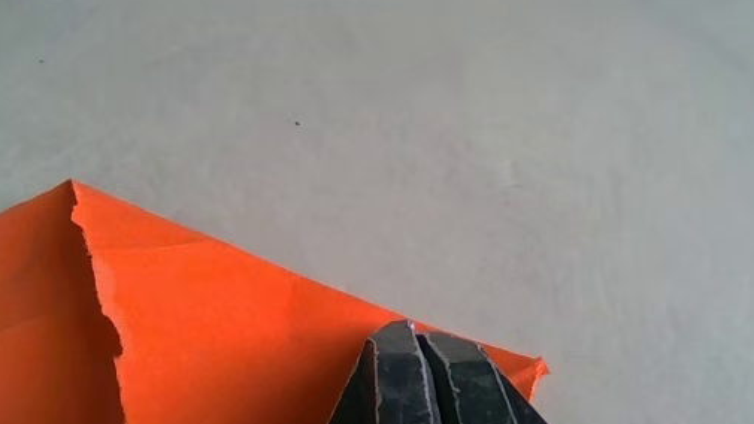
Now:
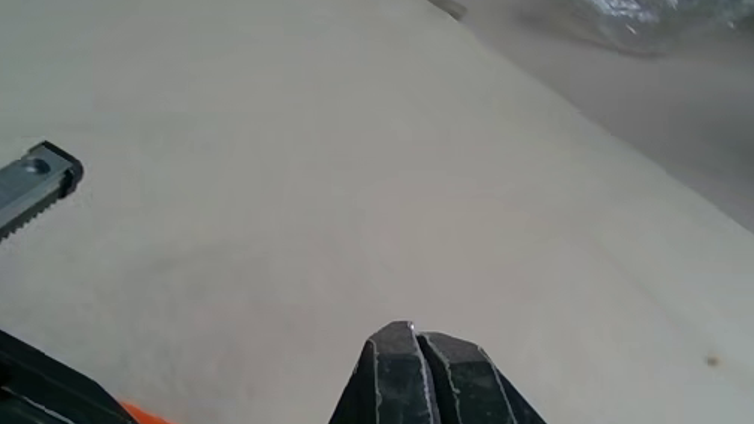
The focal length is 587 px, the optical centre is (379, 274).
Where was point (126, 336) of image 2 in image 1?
[121, 142]
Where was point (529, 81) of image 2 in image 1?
out of view
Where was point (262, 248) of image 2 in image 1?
[278, 40]
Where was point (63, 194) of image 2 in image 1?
moved
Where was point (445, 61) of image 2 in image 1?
out of view
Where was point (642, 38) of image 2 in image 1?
out of view
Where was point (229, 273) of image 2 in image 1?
[239, 69]
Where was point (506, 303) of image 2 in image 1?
[581, 90]
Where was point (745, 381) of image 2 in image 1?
out of view
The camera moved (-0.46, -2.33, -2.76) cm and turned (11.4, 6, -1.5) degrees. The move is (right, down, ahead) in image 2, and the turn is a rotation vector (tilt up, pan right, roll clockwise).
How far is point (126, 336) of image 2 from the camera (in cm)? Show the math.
Same point in image 1: (121, 142)
Lens distortion: small
With the camera's turn undone = (121, 142) rotated by (-11.4, -6, 1.5) degrees = (54, 250)
Parallax in y = 250 - 336 = -86 px
Pixels from centre = 250 - 274 = -24 px
Depth = (focal length × move down - pixels from centre × move ahead) / parallax = (587 × (-2.33) - (-24) × (-2.76)) / (-86) = (-1367.71 - 66.24) / (-86) = -1433.95 / (-86) = 16.7 cm
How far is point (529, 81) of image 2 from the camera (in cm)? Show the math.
Same point in image 1: out of view, so can't triangulate
Depth ≈ 26.1 cm
